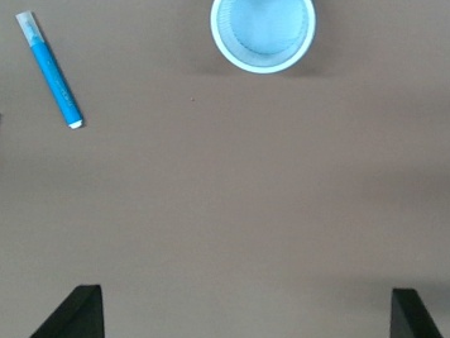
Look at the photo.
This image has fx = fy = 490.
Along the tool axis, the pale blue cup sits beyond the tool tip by 36.4 cm.
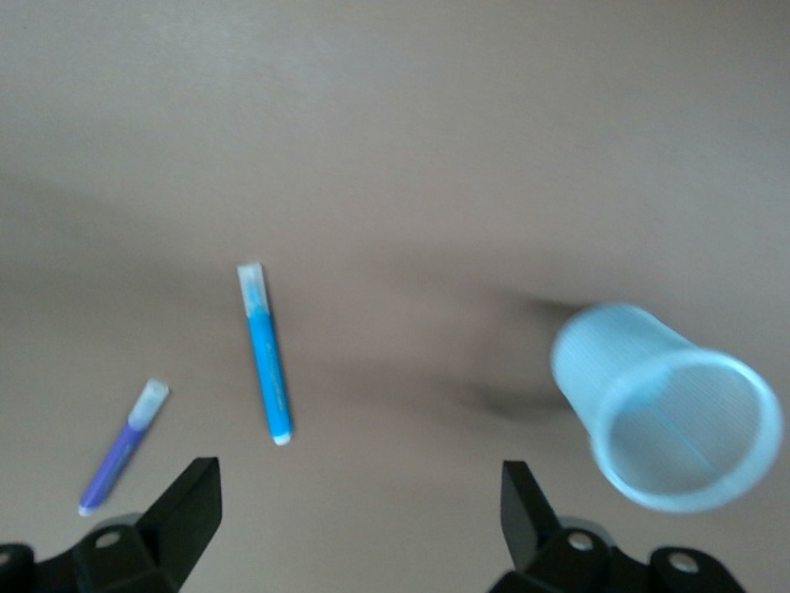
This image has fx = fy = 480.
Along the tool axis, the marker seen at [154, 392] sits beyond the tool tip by 18.3 cm.
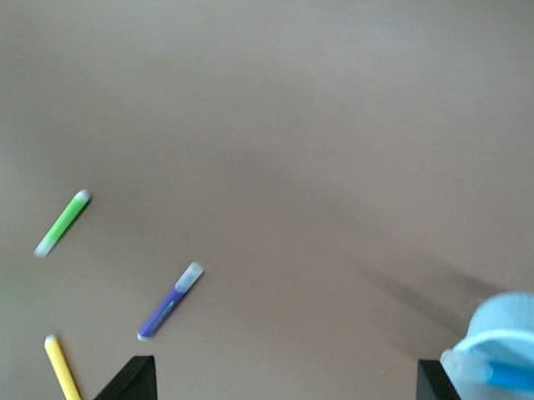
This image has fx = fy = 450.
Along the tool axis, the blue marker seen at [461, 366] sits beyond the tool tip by 13.3 cm.
